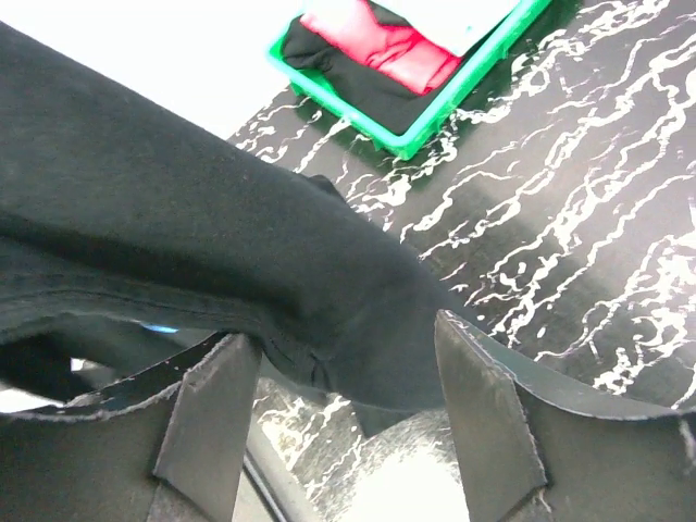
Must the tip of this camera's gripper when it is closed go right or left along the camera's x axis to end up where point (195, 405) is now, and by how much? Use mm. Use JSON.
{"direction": "left", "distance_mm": 30}

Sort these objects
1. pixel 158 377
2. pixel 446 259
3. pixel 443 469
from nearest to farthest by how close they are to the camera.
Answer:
pixel 158 377 < pixel 443 469 < pixel 446 259

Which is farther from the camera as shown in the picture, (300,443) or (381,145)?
(381,145)

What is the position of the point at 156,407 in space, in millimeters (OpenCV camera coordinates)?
(-33, 24, 71)

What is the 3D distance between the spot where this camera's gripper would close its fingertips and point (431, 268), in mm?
335

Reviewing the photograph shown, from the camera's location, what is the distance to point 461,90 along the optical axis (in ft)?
1.616

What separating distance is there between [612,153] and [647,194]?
5.6cm

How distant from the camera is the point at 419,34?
1.619 ft

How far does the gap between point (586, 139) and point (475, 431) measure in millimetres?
467

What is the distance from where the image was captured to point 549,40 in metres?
0.513

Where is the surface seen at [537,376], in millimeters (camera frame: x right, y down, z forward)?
(38, 23, 88)

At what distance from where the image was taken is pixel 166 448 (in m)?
0.074

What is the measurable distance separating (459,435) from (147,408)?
0.084 m

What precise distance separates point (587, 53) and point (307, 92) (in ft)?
1.137

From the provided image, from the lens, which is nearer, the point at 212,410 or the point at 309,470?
the point at 212,410

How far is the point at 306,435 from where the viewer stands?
0.456m

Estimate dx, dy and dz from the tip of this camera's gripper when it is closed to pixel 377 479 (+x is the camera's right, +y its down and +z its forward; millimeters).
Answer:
(27, 195, 277)

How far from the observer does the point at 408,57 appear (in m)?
0.497

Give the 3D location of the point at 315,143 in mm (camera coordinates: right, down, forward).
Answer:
(-48, -160, 555)

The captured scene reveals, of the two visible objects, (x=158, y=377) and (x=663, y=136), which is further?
(x=663, y=136)

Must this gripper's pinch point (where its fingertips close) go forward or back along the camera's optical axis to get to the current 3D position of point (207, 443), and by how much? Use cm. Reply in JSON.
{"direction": "back", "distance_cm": 5.5}

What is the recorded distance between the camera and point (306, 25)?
50.7 centimetres

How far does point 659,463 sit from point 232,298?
11.7cm

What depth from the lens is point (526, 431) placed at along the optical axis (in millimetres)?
73

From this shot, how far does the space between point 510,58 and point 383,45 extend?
0.524 ft

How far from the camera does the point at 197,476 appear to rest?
0.089 metres

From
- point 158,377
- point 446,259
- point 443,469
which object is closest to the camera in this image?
point 158,377
